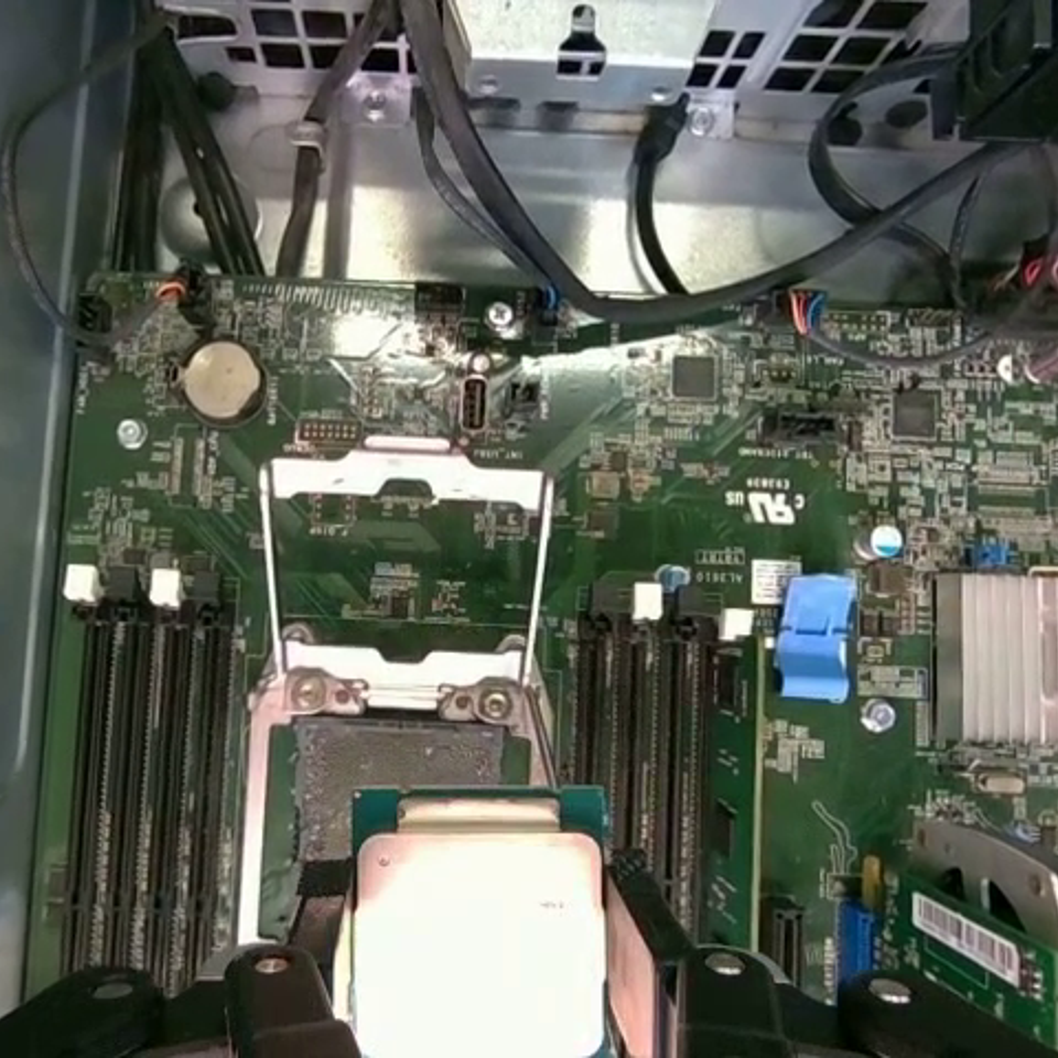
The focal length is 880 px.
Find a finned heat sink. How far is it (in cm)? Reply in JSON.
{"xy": [1039, 657], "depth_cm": 20.9}
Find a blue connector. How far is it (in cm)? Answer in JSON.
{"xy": [818, 640], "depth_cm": 21.8}
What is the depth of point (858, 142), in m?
0.251
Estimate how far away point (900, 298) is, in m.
0.245
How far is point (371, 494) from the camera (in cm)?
22.6
